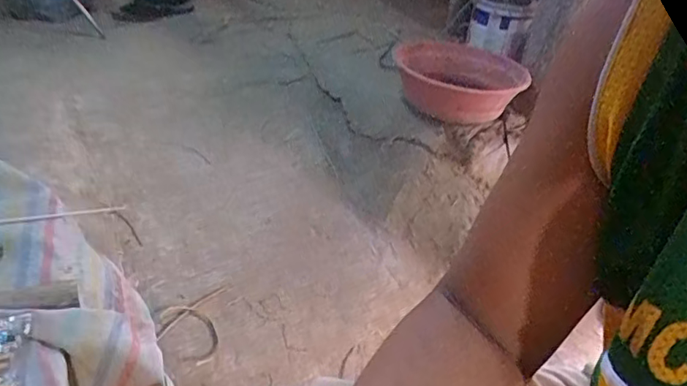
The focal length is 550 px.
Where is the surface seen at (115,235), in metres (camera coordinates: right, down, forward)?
(-0.424, 0.080, 1.014)

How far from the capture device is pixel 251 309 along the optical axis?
1.024 meters

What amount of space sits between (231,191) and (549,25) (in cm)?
82.3

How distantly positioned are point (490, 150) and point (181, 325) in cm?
76.4

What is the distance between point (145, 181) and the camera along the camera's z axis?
114.4cm

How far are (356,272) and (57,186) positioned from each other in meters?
0.604

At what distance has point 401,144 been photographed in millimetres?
1279

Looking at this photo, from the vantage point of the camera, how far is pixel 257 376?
97.0 centimetres

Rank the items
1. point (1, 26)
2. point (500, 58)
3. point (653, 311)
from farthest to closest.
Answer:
point (500, 58)
point (1, 26)
point (653, 311)

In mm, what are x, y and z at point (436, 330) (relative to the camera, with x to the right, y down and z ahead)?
(61, 90, 357)

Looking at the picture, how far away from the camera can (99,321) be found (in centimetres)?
42.8

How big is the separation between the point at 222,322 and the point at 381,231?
41.6 cm

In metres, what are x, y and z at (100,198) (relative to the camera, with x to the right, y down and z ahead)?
(-0.467, 0.011, 1.047)

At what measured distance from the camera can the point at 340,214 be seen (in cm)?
124.2

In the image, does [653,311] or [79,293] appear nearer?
[653,311]

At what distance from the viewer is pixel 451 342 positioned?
0.347m

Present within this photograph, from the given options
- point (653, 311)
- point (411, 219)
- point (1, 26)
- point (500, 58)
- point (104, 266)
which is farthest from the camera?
point (500, 58)

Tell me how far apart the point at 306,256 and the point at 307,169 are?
0.254 m

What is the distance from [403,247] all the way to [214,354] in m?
0.474

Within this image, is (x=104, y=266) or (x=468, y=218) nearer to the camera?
(x=104, y=266)

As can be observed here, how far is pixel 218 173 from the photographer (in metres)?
1.207

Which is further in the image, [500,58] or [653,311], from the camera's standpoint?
[500,58]

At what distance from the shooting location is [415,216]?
1.238 m
